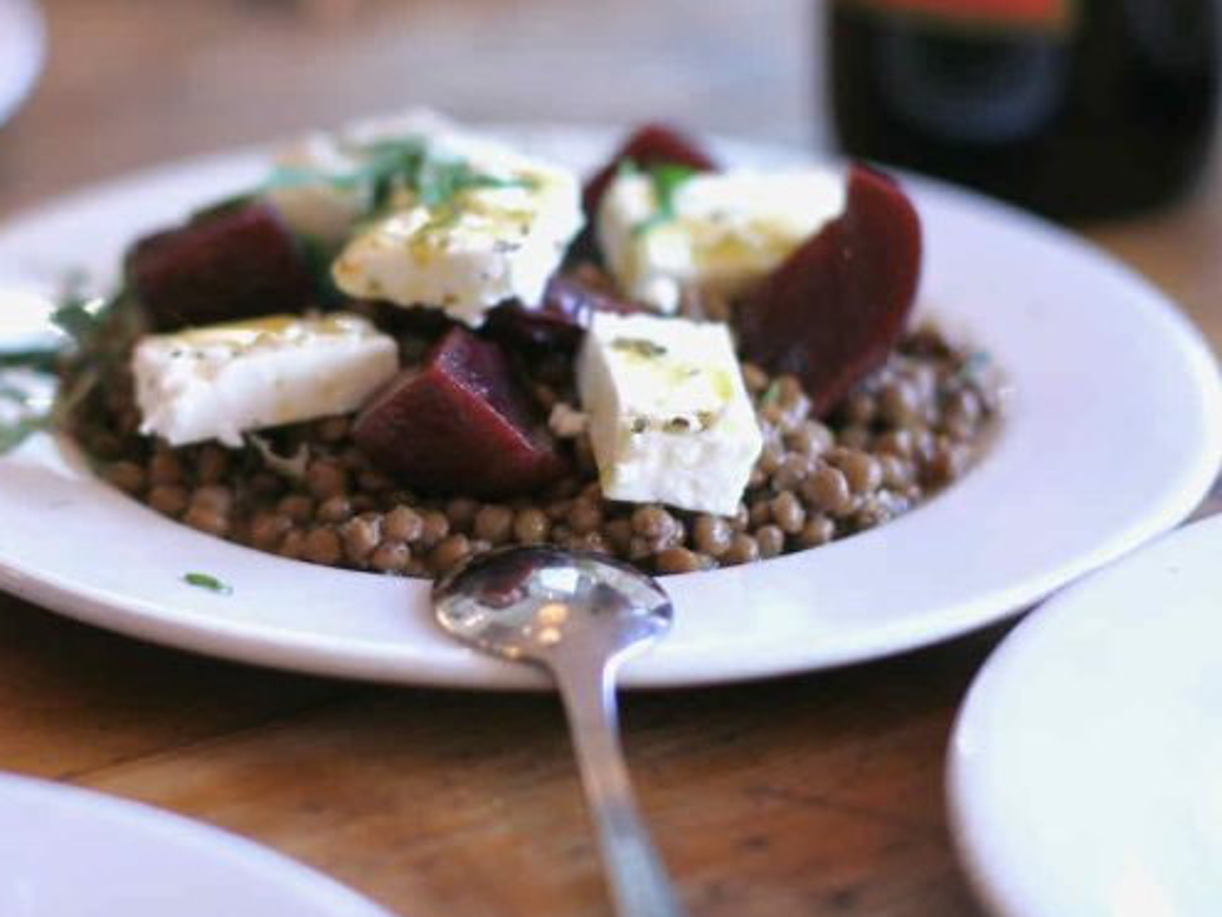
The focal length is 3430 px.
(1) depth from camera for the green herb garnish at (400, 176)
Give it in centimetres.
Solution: around 64.7 centimetres
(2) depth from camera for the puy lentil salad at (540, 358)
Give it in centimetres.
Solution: around 61.0 centimetres
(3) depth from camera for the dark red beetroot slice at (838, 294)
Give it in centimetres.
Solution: around 61.7 centimetres
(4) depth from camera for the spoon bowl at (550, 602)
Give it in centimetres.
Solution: around 54.3 centimetres
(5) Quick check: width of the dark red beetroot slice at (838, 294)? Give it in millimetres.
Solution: around 24 millimetres
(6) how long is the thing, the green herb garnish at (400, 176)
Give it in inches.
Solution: around 1.9 inches
